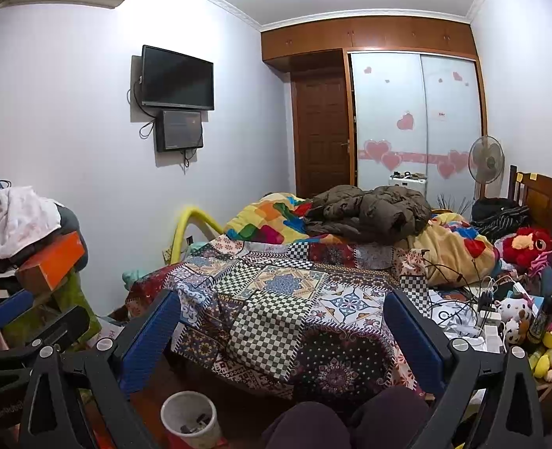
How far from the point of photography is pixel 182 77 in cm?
139.4

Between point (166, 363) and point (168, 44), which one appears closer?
point (166, 363)

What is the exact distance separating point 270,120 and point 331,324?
8.894ft

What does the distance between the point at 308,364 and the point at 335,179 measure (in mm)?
2913

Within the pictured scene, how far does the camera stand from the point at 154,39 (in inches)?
45.65

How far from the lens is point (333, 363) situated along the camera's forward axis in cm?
51.9

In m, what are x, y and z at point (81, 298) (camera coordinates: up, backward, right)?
(-0.273, -0.650, -0.724)

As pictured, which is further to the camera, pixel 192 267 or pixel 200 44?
pixel 200 44

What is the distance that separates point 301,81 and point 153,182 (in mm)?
2565

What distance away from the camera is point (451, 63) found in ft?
5.318

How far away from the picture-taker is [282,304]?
68.1 centimetres

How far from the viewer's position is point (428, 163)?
6.872 feet

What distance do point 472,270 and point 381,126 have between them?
6.305 feet

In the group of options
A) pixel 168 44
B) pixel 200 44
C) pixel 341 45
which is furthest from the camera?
pixel 341 45

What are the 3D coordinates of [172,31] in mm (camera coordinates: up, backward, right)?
(1455, -1268, -785)

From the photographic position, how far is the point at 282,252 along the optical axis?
1.088m

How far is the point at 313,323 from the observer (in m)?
0.589
